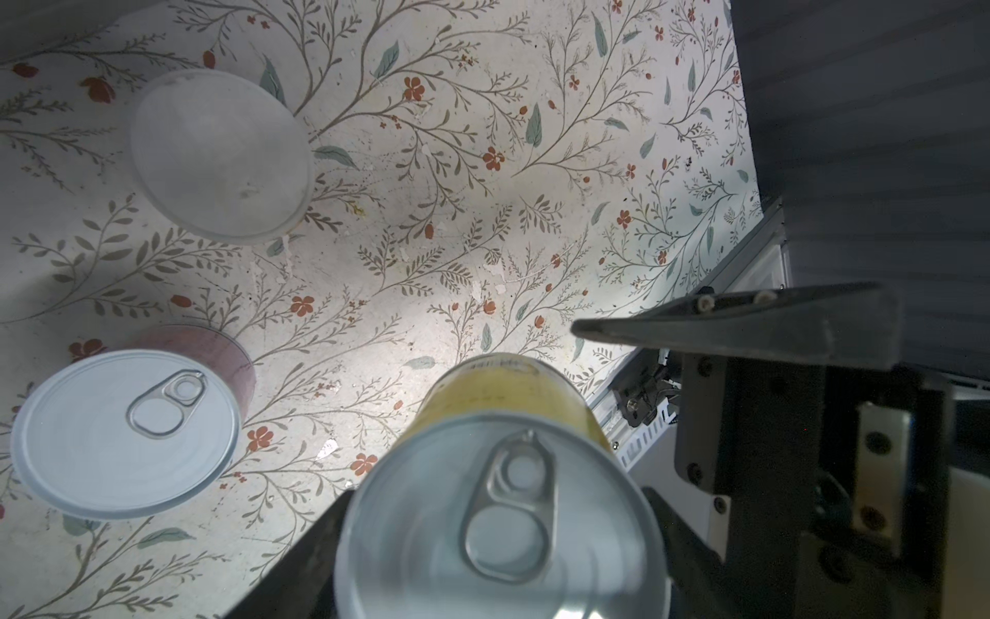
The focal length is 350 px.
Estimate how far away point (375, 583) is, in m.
0.076
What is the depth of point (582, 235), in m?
0.346
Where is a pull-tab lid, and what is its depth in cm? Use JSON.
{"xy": [125, 430], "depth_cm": 15.6}
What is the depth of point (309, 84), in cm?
22.0
